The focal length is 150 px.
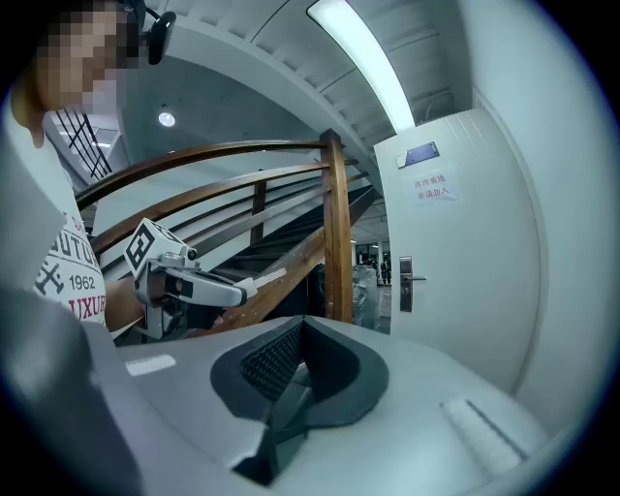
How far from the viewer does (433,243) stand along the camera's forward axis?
2.289 ft

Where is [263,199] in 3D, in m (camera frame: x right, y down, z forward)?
(-0.740, -0.782, 2.278)

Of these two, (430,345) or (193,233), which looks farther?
(193,233)

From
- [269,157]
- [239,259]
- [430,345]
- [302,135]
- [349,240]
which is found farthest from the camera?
[269,157]

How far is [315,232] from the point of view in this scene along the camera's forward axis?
1.118m

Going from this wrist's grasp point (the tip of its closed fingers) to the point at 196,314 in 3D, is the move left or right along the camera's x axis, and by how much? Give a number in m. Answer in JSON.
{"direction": "left", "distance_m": 0.154}

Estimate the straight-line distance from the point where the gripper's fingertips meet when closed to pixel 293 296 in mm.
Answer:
1470

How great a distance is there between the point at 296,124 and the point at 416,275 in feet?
7.561

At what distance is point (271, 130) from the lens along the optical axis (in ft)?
5.925

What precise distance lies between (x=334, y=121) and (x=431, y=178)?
3.256 ft

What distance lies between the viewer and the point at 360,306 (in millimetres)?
1472

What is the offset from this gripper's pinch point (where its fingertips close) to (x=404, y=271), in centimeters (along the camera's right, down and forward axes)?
(59.8, 10.2, 70.5)

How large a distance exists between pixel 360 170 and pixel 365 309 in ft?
5.846

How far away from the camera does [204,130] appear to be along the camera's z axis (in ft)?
5.163

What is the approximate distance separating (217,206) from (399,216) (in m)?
2.170

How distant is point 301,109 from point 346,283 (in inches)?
59.71

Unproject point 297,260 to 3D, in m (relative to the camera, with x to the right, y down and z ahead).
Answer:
(-0.075, 0.088, 0.961)

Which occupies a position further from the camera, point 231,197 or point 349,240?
point 231,197

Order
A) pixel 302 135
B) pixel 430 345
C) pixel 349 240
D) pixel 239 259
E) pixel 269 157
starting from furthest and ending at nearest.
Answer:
pixel 269 157
pixel 302 135
pixel 239 259
pixel 349 240
pixel 430 345

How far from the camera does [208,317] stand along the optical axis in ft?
0.576

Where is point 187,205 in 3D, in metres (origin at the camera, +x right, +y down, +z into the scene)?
(-0.476, -0.160, 0.466)

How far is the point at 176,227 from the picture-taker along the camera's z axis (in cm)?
147.3

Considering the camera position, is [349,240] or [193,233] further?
[193,233]

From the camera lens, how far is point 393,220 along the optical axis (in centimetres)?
88.8

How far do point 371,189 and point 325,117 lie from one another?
1.377 meters

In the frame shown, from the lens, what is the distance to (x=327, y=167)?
1136mm

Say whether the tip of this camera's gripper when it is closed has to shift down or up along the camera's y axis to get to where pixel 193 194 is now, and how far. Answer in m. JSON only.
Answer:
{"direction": "up", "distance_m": 0.261}
